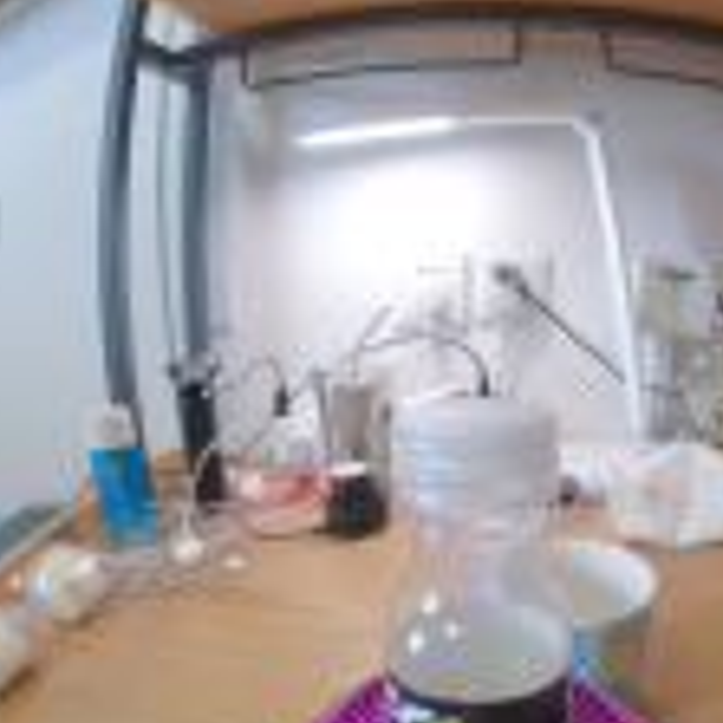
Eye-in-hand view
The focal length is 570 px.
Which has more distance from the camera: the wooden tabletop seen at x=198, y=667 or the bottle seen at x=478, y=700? The wooden tabletop.
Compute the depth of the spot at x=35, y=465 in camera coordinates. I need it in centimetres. 89.2 centimetres.
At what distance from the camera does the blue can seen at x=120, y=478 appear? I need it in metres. 0.460 metres.
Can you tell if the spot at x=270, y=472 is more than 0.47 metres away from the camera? Yes.
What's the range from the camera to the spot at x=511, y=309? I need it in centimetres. 63.0 centimetres.
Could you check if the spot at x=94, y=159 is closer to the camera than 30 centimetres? No.
